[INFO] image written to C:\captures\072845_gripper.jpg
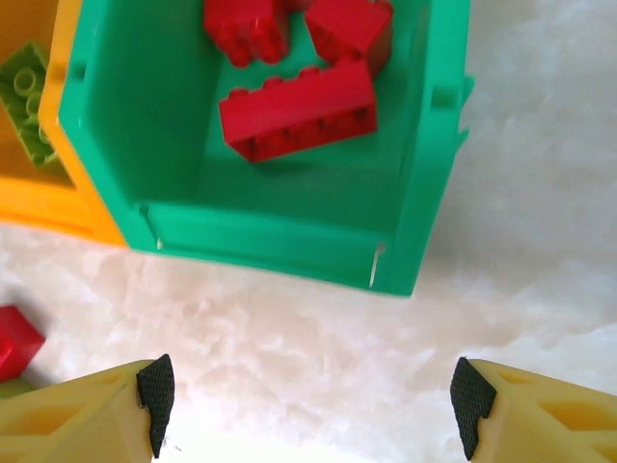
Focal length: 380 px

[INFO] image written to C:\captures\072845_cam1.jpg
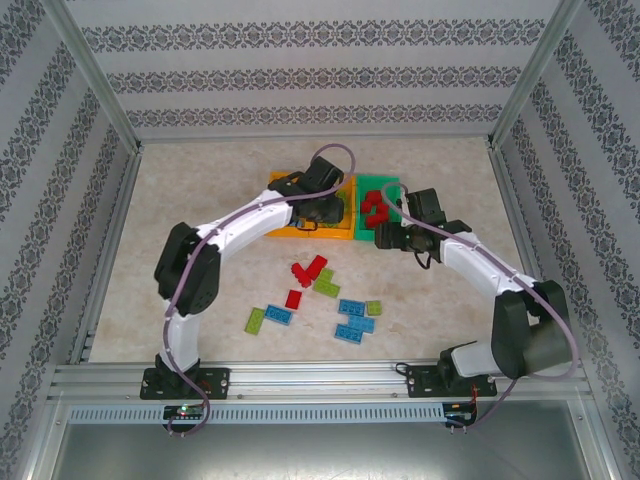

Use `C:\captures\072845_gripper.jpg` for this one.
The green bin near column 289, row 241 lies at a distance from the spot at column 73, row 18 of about 10.4 centimetres.
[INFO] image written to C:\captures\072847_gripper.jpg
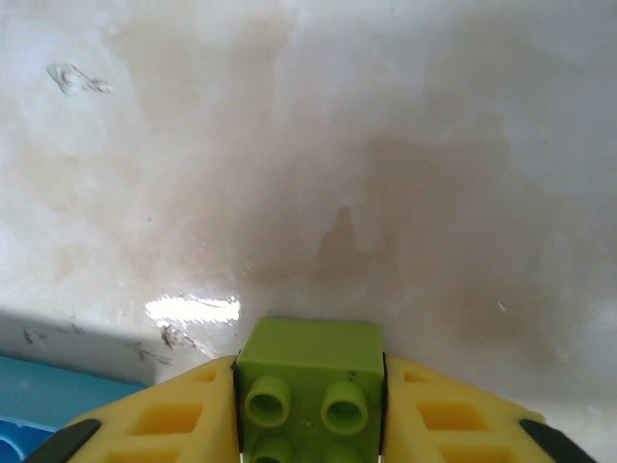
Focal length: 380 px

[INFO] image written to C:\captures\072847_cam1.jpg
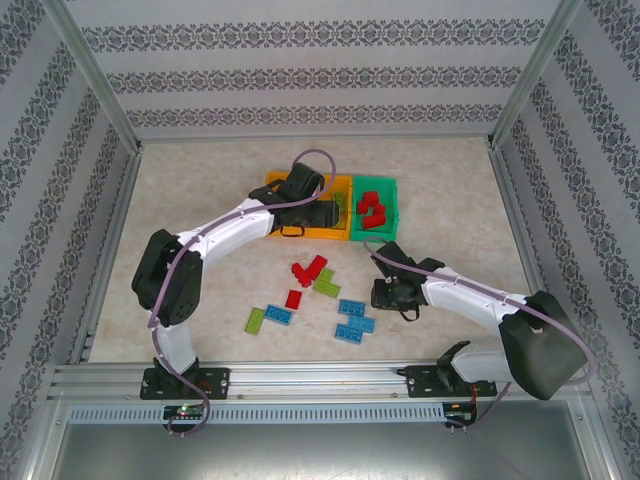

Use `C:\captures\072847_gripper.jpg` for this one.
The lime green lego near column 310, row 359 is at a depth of 8.2 centimetres.
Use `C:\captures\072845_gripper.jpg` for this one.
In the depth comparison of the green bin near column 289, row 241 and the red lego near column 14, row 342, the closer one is the green bin.
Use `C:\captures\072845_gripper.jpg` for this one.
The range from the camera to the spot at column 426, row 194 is 10.5 centimetres.
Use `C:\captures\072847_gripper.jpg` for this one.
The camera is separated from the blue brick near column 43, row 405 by 9.8 centimetres.
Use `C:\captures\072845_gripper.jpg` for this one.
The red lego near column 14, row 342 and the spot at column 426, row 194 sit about 21.6 centimetres from each other.
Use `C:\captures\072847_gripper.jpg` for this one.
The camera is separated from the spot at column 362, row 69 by 8.2 centimetres.
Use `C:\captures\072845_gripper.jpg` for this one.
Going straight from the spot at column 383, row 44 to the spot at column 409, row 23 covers 2.9 centimetres.
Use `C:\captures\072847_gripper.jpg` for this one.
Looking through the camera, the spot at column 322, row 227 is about 9.2 centimetres away.
